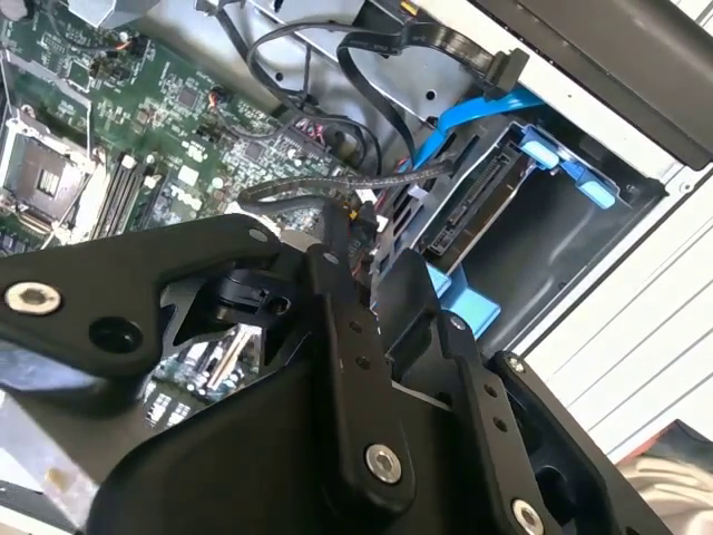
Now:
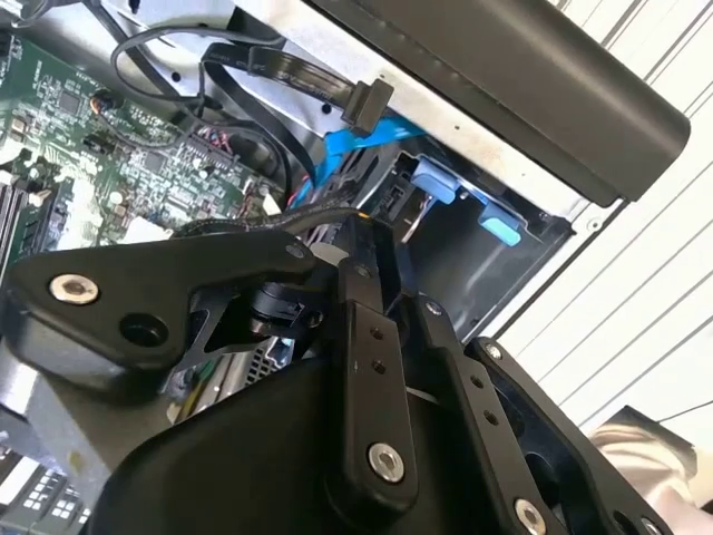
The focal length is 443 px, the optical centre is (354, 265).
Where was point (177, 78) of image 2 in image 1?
[280, 78]
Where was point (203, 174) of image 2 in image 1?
[297, 162]
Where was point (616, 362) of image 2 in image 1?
[678, 364]
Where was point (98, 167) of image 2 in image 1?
[204, 155]
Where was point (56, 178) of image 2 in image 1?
[167, 164]
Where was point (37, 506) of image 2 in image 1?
hidden
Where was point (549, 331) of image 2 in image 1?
[610, 328]
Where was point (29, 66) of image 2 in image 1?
[158, 66]
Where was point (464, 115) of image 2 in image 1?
[577, 85]
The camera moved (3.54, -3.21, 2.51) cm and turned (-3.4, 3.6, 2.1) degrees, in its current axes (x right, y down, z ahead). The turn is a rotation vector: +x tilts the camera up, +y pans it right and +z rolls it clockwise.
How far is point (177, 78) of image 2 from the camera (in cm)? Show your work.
Same point in image 1: (280, 78)
Lens distortion: small
With the camera's turn undone = (280, 78) rotated by (3.4, -3.6, -2.1) degrees = (241, 47)
Shift in x = 241 - 177 = 64 px
Pixels from centre = 241 - 354 = -113 px
Depth = (focal length * move right - pixels from centre * move ahead) / shift = (443 * 3.54 - (-113) * 2.51) / 64 = (1568.22 - (-283.63)) / 64 = 1851.85 / 64 = 28.9 cm
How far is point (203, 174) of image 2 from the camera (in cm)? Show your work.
Same point in image 1: (297, 162)
Lens distortion: small
With the camera's turn undone = (297, 162) rotated by (3.4, -3.6, -2.1) degrees = (263, 135)
Shift in x = 263 - 203 = 60 px
Pixels from centre = 263 - 354 = -91 px
Depth = (focal length * move right - pixels from centre * move ahead) / shift = (443 * 3.54 - (-91) * 2.51) / 60 = (1568.22 - (-228.41)) / 60 = 1796.63 / 60 = 29.9 cm
